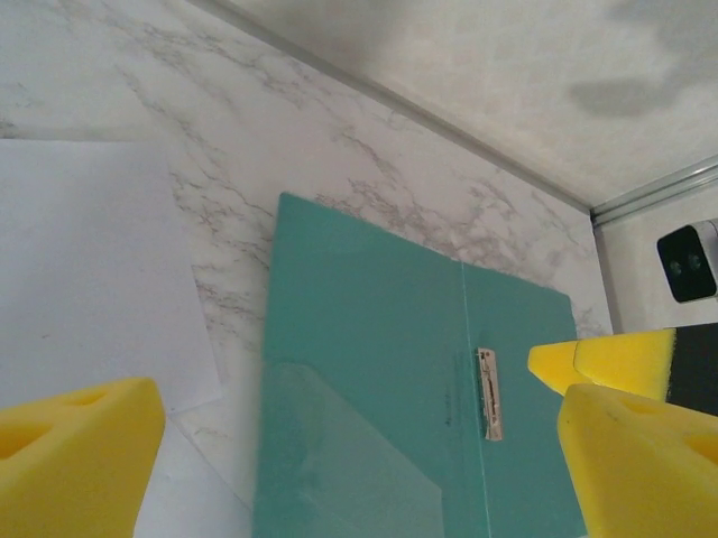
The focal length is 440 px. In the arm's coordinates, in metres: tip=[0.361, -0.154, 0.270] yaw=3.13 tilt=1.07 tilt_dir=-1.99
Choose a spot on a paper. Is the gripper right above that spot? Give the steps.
Paper: pixel (101, 307)
Where the gripper would land: (135, 438)
Error right in the picture ≈ -0.039 m
Error up in the picture ≈ 0.083 m
Picture right, in the arm's axes = (cos(yaw), sin(yaw)) = (cos(3.13), sin(3.13)) = (-1.000, 0.012)
Picture up, in the arm's axes = (-sin(yaw), cos(yaw)) = (-0.012, -1.000)
Move = error right × picture right + error up × picture up = -0.039 × (-1.000, 0.012) + 0.083 × (-0.012, -1.000) = (0.038, -0.083) m
Goal = tip + move = (0.361, -0.154) + (0.038, -0.083) = (0.399, -0.237) m
Length of the move = √(0.038² + (-0.083)²) = 0.091 m
Lined up (within 0.02 m)? 0.091 ≥ 0.02, so no
